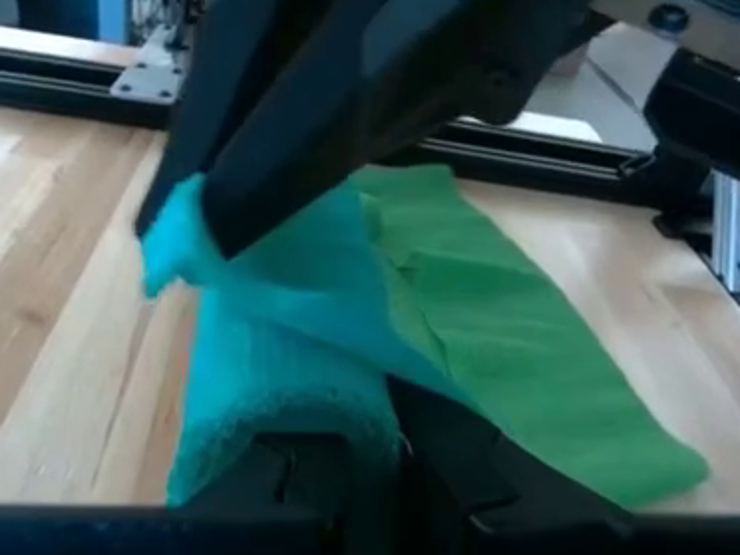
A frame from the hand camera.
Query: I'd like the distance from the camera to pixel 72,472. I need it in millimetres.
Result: About 235 millimetres
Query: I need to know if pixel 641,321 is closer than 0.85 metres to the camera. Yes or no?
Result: Yes
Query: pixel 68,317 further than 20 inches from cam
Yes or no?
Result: No
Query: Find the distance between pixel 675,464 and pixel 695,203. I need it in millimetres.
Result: About 281 millimetres
